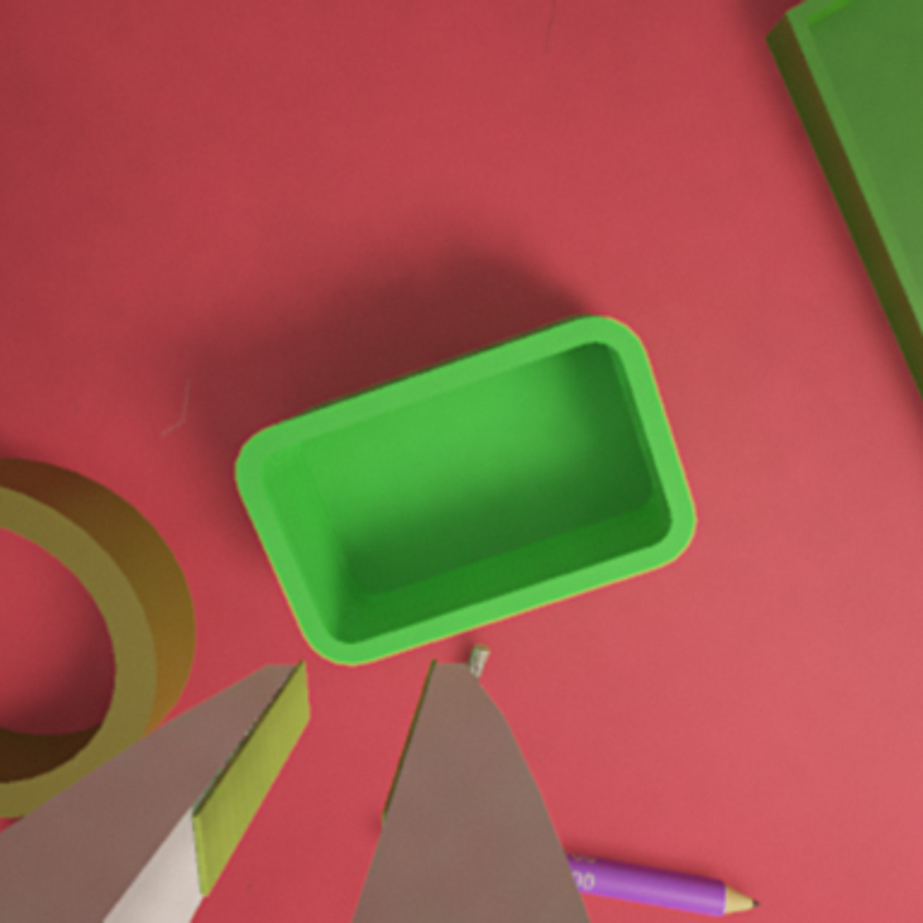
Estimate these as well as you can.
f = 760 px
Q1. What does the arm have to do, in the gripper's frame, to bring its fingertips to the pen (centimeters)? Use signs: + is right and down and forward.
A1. [6.1, 11.8, 9.9]

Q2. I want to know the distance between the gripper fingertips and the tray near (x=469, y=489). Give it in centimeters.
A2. 10.3

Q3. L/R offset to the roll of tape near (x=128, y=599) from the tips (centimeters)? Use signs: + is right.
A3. -8.2

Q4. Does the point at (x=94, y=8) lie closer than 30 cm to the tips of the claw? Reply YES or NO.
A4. YES

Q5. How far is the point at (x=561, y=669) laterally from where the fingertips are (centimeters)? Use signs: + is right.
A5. 3.2

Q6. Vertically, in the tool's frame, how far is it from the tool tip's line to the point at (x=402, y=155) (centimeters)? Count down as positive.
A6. -9.6

